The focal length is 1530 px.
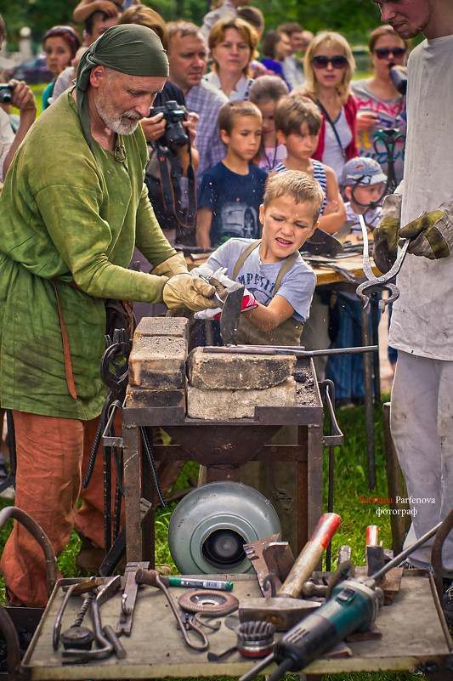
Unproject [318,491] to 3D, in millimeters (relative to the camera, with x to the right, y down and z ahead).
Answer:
(284, 468, 4723)

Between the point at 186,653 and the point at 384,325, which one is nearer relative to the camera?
the point at 186,653

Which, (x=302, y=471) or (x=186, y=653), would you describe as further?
(x=302, y=471)

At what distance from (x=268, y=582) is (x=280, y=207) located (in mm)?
2532

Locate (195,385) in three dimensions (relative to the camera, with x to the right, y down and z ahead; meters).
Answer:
(-0.09, 0.13, 4.50)

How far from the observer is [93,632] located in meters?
3.62

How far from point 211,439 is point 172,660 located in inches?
53.6

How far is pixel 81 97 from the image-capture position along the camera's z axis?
17.6 ft

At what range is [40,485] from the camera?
560cm

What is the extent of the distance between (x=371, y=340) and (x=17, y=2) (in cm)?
4876

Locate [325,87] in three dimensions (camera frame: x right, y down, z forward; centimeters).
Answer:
(72, -182, 1103)

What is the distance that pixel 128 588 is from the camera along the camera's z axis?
3.96 metres

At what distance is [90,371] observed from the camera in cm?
578

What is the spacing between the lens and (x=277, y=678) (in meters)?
3.15

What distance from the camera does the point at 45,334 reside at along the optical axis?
218 inches

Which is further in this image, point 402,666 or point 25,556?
point 25,556

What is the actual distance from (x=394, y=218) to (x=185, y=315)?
3.07 feet

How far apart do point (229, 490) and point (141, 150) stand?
6.34 feet

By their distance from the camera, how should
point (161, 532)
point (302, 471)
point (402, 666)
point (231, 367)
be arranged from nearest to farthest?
point (402, 666), point (231, 367), point (302, 471), point (161, 532)

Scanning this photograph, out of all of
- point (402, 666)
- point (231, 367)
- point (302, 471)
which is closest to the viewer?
point (402, 666)

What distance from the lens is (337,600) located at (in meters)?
3.46

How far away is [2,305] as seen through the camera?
18.3 ft

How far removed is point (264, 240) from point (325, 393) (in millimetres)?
700
